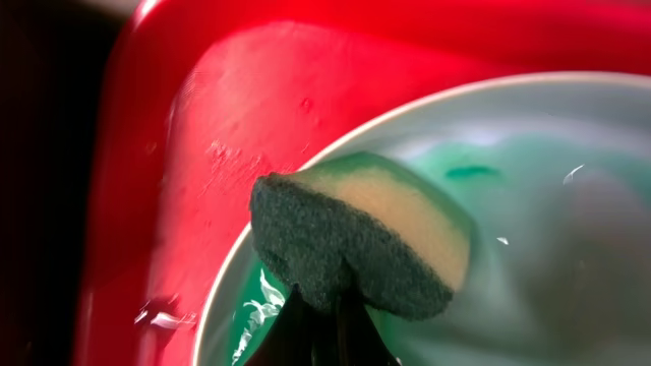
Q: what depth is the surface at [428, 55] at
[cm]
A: 9.6 centimeters.
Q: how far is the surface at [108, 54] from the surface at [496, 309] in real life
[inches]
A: 5.4 inches.
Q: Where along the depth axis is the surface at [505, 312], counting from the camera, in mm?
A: 99 millimeters.
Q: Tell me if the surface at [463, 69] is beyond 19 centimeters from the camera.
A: No.
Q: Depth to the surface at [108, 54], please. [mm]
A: 93 millimeters.
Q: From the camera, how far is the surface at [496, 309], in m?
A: 0.099 meters.
